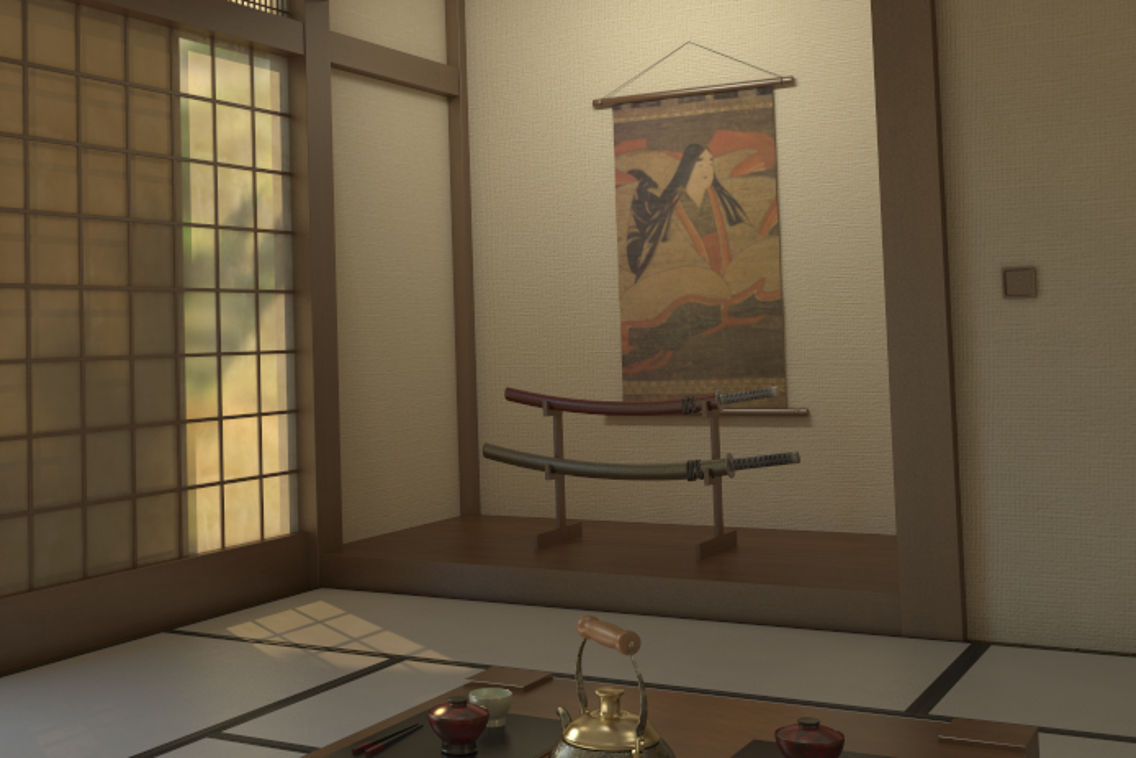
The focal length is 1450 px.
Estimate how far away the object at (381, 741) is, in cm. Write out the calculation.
Opposite edges: (355, 755), (414, 721)
Actual size ≈ 11.4 cm
Size in the image = sqrt((414 - 355)^2 + (755 - 721)^2) = 68 px
Distance = focal length * actual size / size in the image = 1450 * 11.4 / 68 = 243.1 cm
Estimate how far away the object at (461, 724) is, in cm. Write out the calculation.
Opposite edges: (427, 719), (488, 719)
Actual size ≈ 9.8 cm
Size in the image = 488 - 427 = 61 px
Distance = focal length * actual size / size in the image = 1450 * 9.8 / 61 = 233.0 cm
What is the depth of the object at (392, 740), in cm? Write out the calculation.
Opposite edges: (364, 754), (420, 722)
Actual size ≈ 10.8 cm
Size in the image = sqrt((420 - 364)^2 + (754 - 722)^2) = 64 px
Distance = focal length * actual size / size in the image = 1450 * 10.8 / 64 = 244.7 cm
